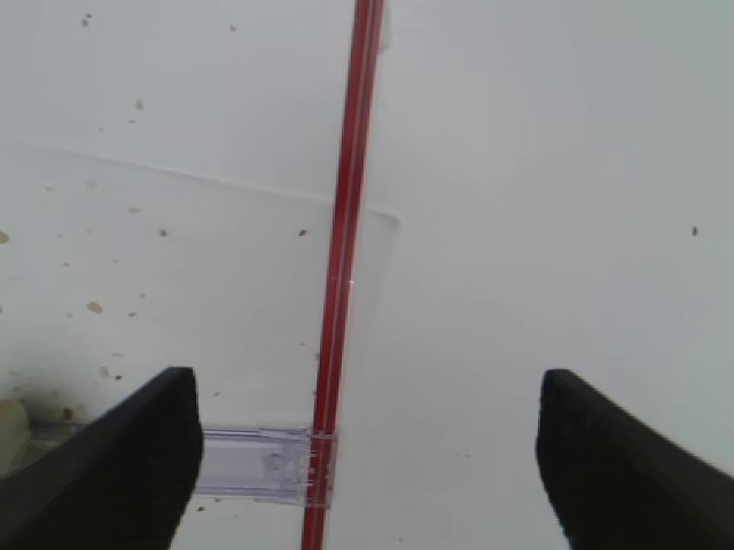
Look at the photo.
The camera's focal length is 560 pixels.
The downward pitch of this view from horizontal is 71°.
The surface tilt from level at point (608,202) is 0°.
